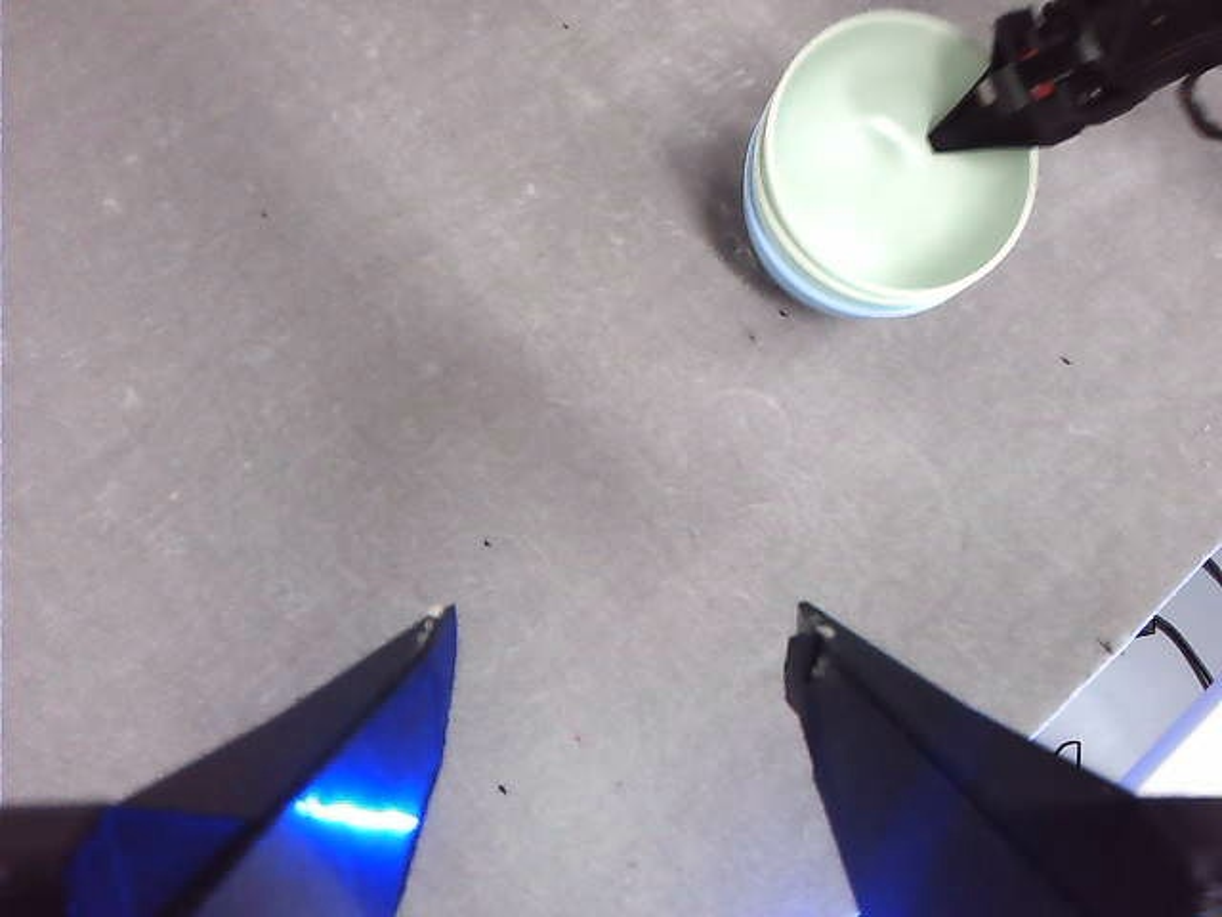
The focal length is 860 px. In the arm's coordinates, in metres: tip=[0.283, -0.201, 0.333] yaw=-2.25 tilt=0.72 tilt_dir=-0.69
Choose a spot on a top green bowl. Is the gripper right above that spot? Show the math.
Top green bowl: pixel (898, 146)
Going straight down, the gripper lands at: (619, 744)
Offset right in the image ≈ 0.148 m
Offset up in the image ≈ 0.298 m
Image right, in the arm's axes = (cos(yaw), sin(yaw)) = (cos(-2.25), sin(-2.25)) = (-0.628, -0.778)
Image up, in the arm's axes = (-sin(yaw), cos(yaw)) = (0.778, -0.628)
Move = offset right × image right + offset up × image up = 0.148 × (-0.628, -0.778) + 0.298 × (0.778, -0.628) = (0.139, -0.302) m
New position = tip + move = (0.283, -0.201) + (0.139, -0.302) = (0.422, -0.503) m
Distance to move = √(0.139² + (-0.302)²) = 0.332 m
Lined up (within 0.02 m)? 0.332 ≥ 0.02, so no
